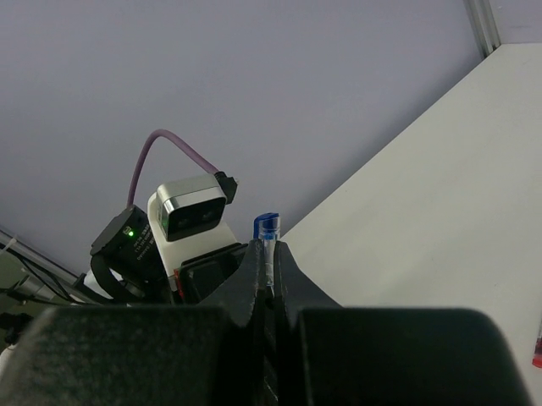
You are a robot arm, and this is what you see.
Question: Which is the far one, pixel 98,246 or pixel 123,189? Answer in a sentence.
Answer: It would be pixel 123,189.

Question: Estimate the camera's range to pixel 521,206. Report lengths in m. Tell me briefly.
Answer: 0.464 m.

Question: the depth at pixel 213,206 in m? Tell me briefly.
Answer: Around 0.226 m.

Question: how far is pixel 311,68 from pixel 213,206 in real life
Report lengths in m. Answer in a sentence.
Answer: My estimate is 0.528 m.

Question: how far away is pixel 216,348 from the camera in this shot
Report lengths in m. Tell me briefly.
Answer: 0.036 m, roughly.

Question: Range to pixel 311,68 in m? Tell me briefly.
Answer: Around 0.661 m.

